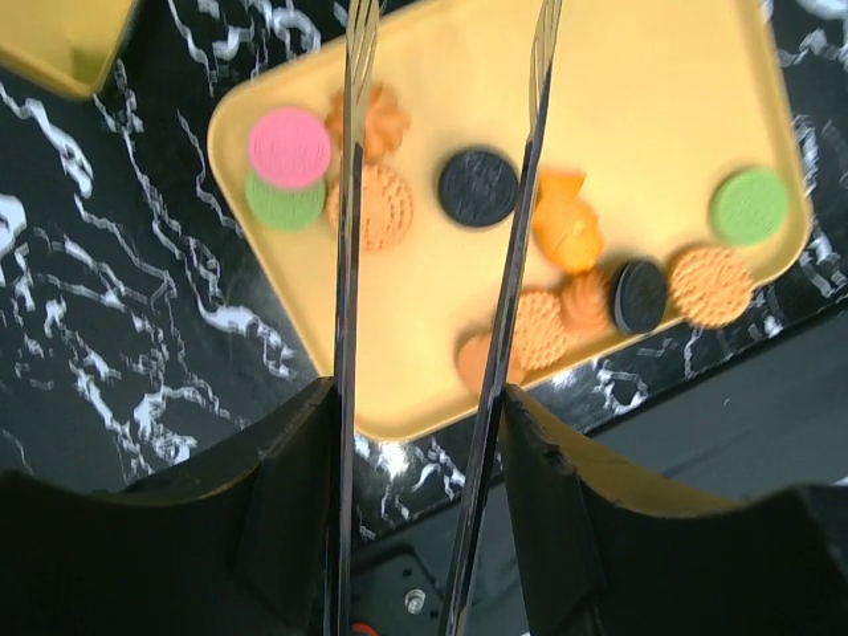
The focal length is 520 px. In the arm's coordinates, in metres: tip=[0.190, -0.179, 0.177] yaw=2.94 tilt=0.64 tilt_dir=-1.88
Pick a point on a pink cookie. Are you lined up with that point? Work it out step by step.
Pink cookie: at (289, 145)
Where the gripper would land if lowered straight down: (400, 292)
Gap right in the picture ≈ -0.060 m
Gap up in the picture ≈ 0.082 m
Picture right, in the arm's axes = (cos(yaw), sin(yaw)) = (cos(2.94), sin(2.94)) = (-0.980, 0.200)
Picture up, in the arm's axes = (-sin(yaw), cos(yaw)) = (-0.200, -0.980)
Move = gap right * picture right + gap up * picture up = -0.060 * (-0.980, 0.200) + 0.082 * (-0.200, -0.980) = (0.042, -0.092) m
New position = tip + move = (0.190, -0.179) + (0.042, -0.092) = (0.232, -0.271) m
Length of the move = sqrt(0.042^2 + (-0.092)^2) = 0.101 m
Lined up (within 0.02 m)? 0.101 >= 0.02, so no
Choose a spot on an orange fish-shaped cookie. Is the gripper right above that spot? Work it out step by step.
Orange fish-shaped cookie: at (570, 225)
Where the gripper would land if lowered straight down: (400, 292)
Gap right in the picture ≈ 0.096 m
Gap up in the picture ≈ 0.041 m
Picture right, in the arm's axes = (cos(yaw), sin(yaw)) = (cos(2.94), sin(2.94)) = (-0.980, 0.200)
Picture up, in the arm's axes = (-sin(yaw), cos(yaw)) = (-0.200, -0.980)
Move = gap right * picture right + gap up * picture up = 0.096 * (-0.980, 0.200) + 0.041 * (-0.200, -0.980) = (-0.102, -0.021) m
New position = tip + move = (0.190, -0.179) + (-0.102, -0.021) = (0.088, -0.200) m
Length of the move = sqrt((-0.102)^2 + (-0.021)^2) = 0.104 m
Lined up (within 0.02 m)? 0.104 >= 0.02, so no
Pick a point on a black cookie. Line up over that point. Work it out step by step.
Black cookie: at (478, 186)
Where the gripper would land if lowered straight down: (400, 292)
Gap right in the picture ≈ 0.042 m
Gap up in the picture ≈ 0.062 m
Picture right, in the arm's axes = (cos(yaw), sin(yaw)) = (cos(2.94), sin(2.94)) = (-0.980, 0.200)
Picture up, in the arm's axes = (-sin(yaw), cos(yaw)) = (-0.200, -0.980)
Move = gap right * picture right + gap up * picture up = 0.042 * (-0.980, 0.200) + 0.062 * (-0.200, -0.980) = (-0.054, -0.052) m
New position = tip + move = (0.190, -0.179) + (-0.054, -0.052) = (0.136, -0.231) m
Length of the move = sqrt((-0.054)^2 + (-0.052)^2) = 0.075 m
Lined up before moving (within 0.02 m)? 0.075 >= 0.02, so no
